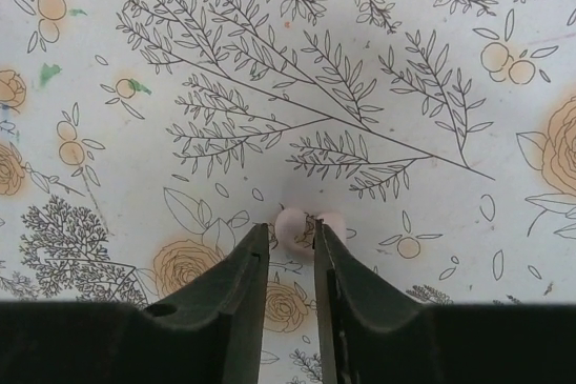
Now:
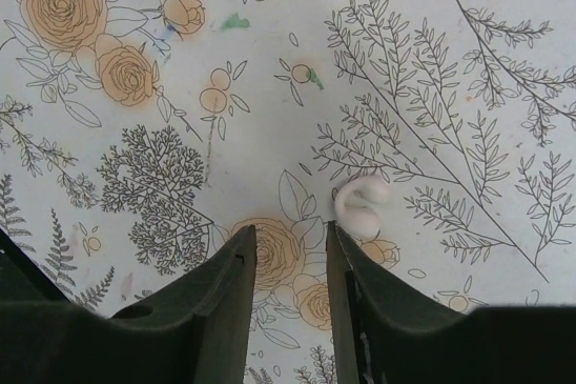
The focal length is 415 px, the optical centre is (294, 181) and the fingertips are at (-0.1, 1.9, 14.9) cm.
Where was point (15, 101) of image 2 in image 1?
out of view
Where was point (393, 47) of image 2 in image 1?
[187, 16]
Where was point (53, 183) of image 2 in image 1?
out of view
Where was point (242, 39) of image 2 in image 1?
[62, 84]
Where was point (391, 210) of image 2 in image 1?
[281, 179]
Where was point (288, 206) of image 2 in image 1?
[187, 221]
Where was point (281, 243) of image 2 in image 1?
[201, 261]
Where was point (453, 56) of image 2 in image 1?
out of view
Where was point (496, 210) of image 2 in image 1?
[387, 127]
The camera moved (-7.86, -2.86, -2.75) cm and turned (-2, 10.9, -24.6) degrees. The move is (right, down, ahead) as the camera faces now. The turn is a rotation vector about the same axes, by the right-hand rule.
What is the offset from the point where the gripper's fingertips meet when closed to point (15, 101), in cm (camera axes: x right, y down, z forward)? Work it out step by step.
In image 1: out of view, so can't triangulate
Depth by eye ~ 20.1 cm
Right of the camera ~ -13.7 cm
Down from the camera ~ -3.9 cm
From the fingertips = (right, down, depth) - fingertips = (-13.7, -3.9, 20.1) - (-0.1, 1.9, 14.9) = (-13.6, -5.8, 5.2) cm
Between the fingers? no
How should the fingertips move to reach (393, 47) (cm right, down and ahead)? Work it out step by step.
In image 1: (187, 16)
Lens distortion: small
With the camera's turn undone = (187, 16) rotated by (2, -10.9, 24.6) degrees = (187, -59)
Shift in x = 187 - 393 = -206 px
Pixels from centre = 187 - 294 = -107 px
Depth = (focal length * move right - pixels from centre * move ahead) / shift = (415 * (-7.86) - (-107) * (-2.75)) / (-206) = (-3261.9 - 294.25) / (-206) = -3556.15 / (-206) = 17.3 cm
Right of the camera = (x - centre x) * depth / focal length = (393 - 294) * 17.3 / 415 = 4.1 cm
Down from the camera = (y - centre y) * depth / focal length = (47 - 181) * 17.3 / 415 = -5.6 cm
From the fingertips = (right, down, depth) - fingertips = (4.1, -5.6, 17.3) - (-0.1, 1.9, 14.9) = (4.2, -7.5, 2.4) cm
Between the fingers? no
